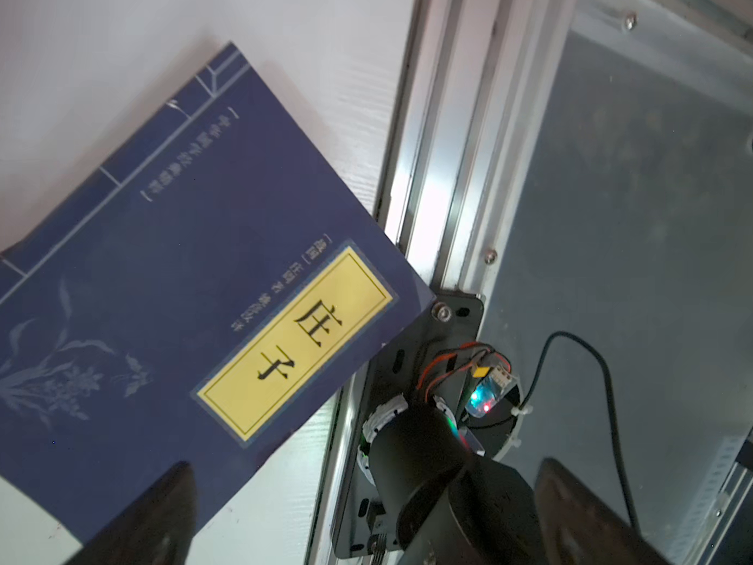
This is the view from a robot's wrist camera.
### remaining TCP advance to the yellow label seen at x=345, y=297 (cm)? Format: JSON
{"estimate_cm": 9.0}

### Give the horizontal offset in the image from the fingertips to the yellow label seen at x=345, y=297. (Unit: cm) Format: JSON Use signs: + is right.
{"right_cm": -1.3}

